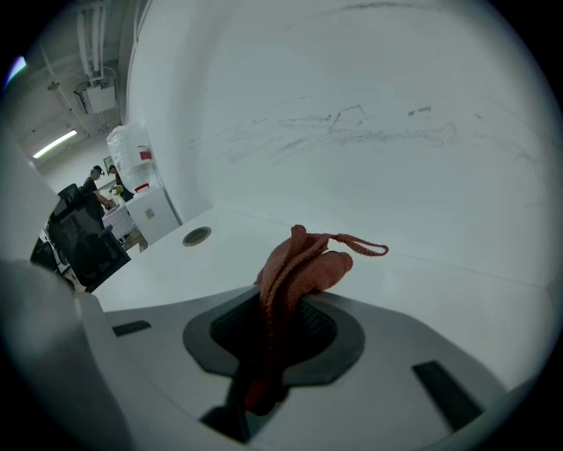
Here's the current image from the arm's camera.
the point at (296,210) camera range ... 8.5 inches
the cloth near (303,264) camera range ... 3.8 inches
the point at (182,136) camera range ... 12.1 inches
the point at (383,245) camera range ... 6.1 inches
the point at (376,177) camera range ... 5.0 inches
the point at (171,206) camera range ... 32.0 inches
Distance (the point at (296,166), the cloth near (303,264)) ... 5.3 inches
